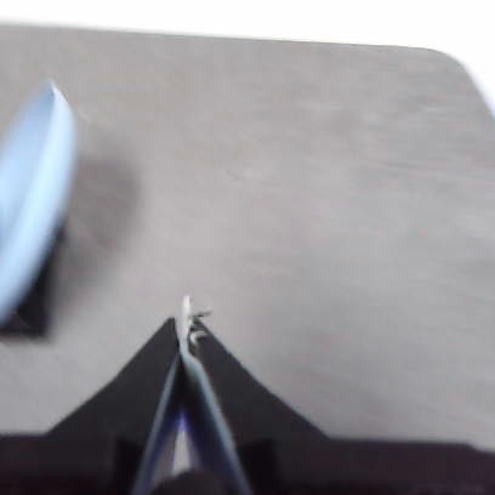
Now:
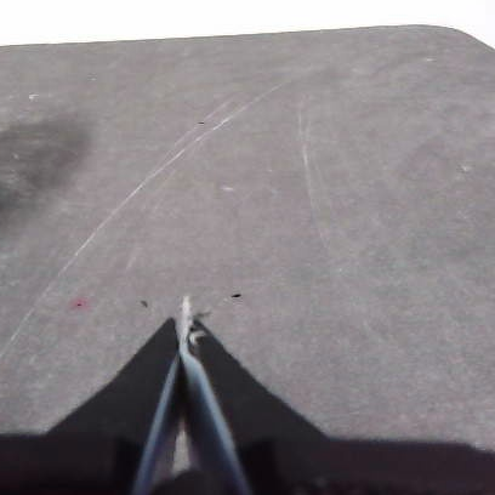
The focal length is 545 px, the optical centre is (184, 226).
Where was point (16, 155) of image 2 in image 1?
[83, 207]
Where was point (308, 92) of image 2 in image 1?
[325, 144]
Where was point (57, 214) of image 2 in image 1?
[126, 283]
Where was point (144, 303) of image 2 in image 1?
hidden
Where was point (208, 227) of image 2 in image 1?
[241, 311]
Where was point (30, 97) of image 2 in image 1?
[84, 120]
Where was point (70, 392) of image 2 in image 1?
hidden
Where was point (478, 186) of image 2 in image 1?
[442, 285]
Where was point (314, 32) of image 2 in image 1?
[338, 46]
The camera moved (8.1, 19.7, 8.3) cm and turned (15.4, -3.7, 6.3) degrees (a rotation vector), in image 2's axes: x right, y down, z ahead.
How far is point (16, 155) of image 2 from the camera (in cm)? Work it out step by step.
In image 1: (83, 207)
Lens distortion: small
Corrected for the turn = (83, 207) rotated by (-15.4, 3.7, -6.3) degrees = (123, 365)
Disparity in y = 365 − 155 = 210 px
Pixels from centre = 365 − 226 = 139 px
Depth = (focal length × move down − pixels from centre × move ahead) / disparity = (545 × 19.7 − 139 × 8.3) / 210 = (10736.5 − 1153.7) / 210 = 9582.8 / 210 = 45.6 cm
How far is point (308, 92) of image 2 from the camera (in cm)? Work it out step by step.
In image 1: (325, 144)
Lens distortion: small
Corrected for the turn = (325, 144) rotated by (-15.4, 3.7, -6.3) degrees = (360, 274)
Disparity in y = 274 − 92 = 182 px
Pixels from centre = 274 − 226 = 48 px
Depth = (focal length × move down − pixels from centre × move ahead) / disparity = (545 × 19.7 − 48 × 8.3) / 182 = (10736.5 − 398.4) / 182 = 10338.1 / 182 = 56.8 cm
